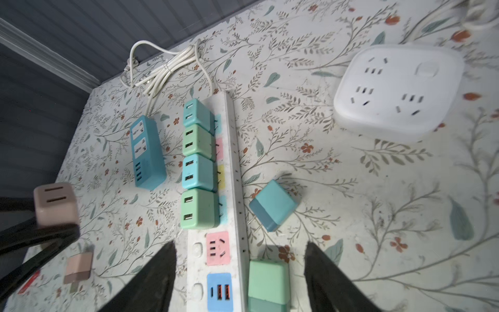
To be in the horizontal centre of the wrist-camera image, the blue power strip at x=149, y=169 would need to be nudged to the right.
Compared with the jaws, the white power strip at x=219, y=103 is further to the left in the image.
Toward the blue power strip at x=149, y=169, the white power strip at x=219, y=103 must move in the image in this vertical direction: down.
